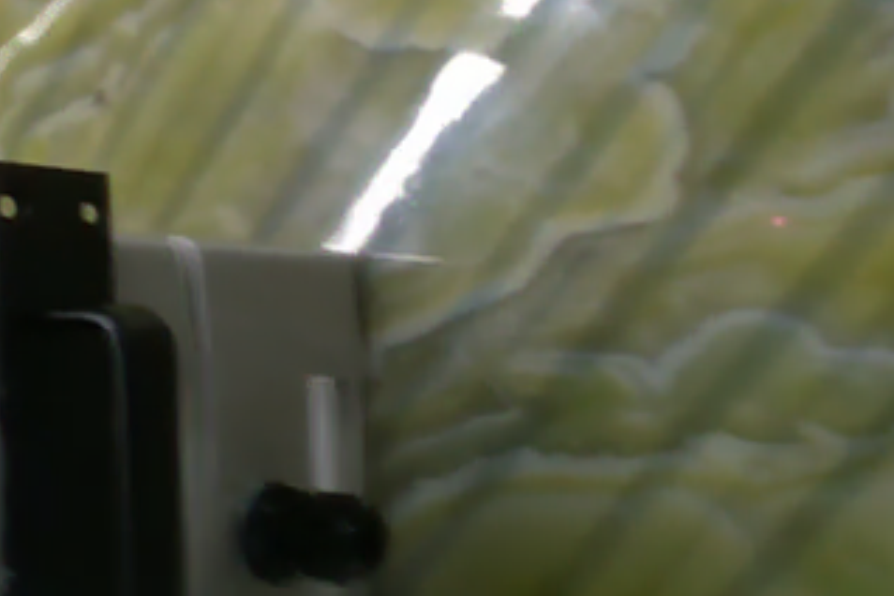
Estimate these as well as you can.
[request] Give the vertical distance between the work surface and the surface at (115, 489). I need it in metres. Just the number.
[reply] 0.176
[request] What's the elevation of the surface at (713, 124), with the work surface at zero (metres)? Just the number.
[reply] 0.000
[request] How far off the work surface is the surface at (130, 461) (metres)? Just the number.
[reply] 0.176
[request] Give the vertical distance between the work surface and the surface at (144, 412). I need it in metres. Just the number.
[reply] 0.172
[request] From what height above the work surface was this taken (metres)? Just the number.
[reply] 0.377
